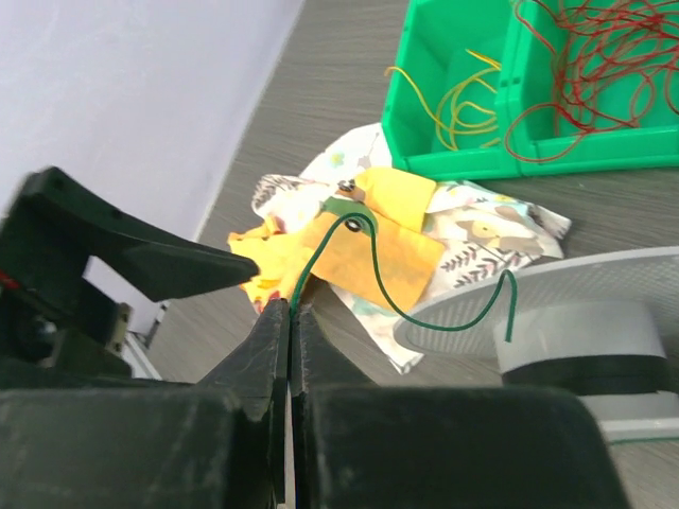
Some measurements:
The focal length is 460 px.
1. From this vantage point, how far off is the spot at pixel x=159, y=158?
Options: 75 cm | 36 cm | 18 cm | 9 cm
75 cm
2. Find the distance between the spot at pixel x=288, y=331 and the camera.
Options: 25 cm | 3 cm | 5 cm | 12 cm
12 cm
3. farther from camera: the spot at pixel x=249, y=81 than the spot at pixel x=499, y=106?
Options: No | Yes
Yes
